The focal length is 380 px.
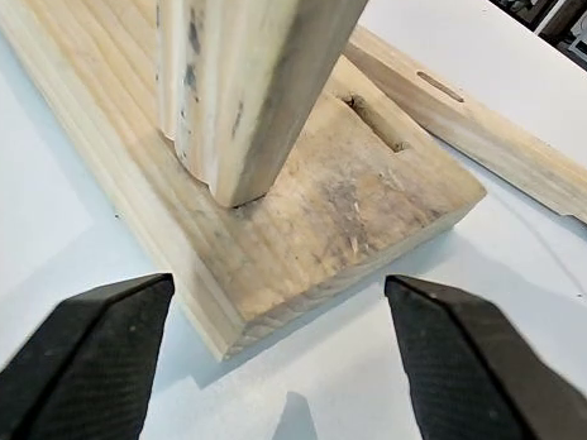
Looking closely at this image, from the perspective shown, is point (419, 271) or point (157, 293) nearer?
point (157, 293)

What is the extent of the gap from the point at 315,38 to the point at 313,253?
0.059m

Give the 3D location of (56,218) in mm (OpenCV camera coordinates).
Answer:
(-79, -1, 125)

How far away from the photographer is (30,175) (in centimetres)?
13.2

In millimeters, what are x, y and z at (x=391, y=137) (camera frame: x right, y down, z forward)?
(46, -38, 187)

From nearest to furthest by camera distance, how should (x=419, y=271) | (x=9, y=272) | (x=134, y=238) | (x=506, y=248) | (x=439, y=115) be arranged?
(x=9, y=272) < (x=134, y=238) < (x=419, y=271) < (x=506, y=248) < (x=439, y=115)

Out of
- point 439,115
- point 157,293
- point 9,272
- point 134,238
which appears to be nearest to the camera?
point 157,293

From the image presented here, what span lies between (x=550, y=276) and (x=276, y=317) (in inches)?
6.31

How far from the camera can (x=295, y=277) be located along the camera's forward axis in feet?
0.369

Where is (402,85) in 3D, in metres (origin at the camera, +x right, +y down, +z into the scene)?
(0.066, -0.081, 0.249)

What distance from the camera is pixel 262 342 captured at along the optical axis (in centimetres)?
12.4

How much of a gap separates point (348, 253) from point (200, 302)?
0.049 meters

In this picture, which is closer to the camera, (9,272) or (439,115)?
(9,272)

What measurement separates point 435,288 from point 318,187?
64mm

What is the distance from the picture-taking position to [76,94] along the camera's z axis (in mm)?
137

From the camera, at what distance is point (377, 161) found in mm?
163

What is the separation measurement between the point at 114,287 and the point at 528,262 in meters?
0.201

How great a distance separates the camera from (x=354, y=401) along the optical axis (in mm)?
122

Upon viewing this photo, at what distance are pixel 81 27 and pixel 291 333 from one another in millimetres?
143

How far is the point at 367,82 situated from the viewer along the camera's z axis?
211mm

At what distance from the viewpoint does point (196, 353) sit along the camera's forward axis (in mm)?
114

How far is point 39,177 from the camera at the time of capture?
133mm
